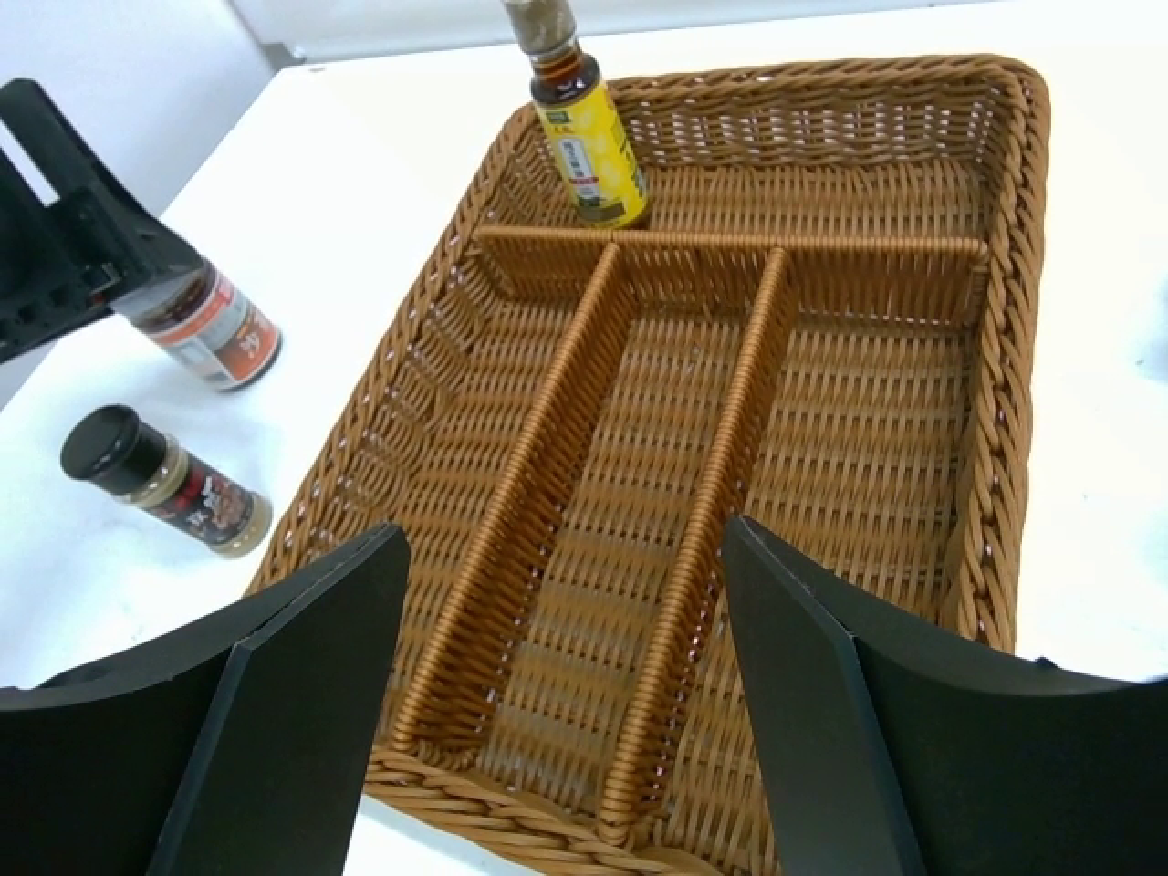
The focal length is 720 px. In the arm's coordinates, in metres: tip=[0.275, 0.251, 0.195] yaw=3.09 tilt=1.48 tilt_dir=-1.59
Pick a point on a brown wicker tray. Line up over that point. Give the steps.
Brown wicker tray: pixel (800, 354)
Where the gripper would land: (709, 722)
Offset right in the image ≈ 0.064 m
Offset up in the image ≈ 0.170 m
Image right, in the arm's axes = (cos(yaw), sin(yaw)) = (cos(3.09), sin(3.09)) = (-0.999, 0.052)
Image up, in the arm's axes = (-sin(yaw), cos(yaw)) = (-0.052, -0.999)
Move = offset right × image right + offset up × image up = 0.064 × (-0.999, 0.052) + 0.170 × (-0.052, -0.999) = (-0.073, -0.167) m
Goal = tip + move = (0.275, 0.251) + (-0.073, -0.167) = (0.202, 0.084) m
Distance to move = √((-0.073)² + (-0.167)²) = 0.182 m
Already lined up (within 0.02 m)? 0.182 ≥ 0.02, so no
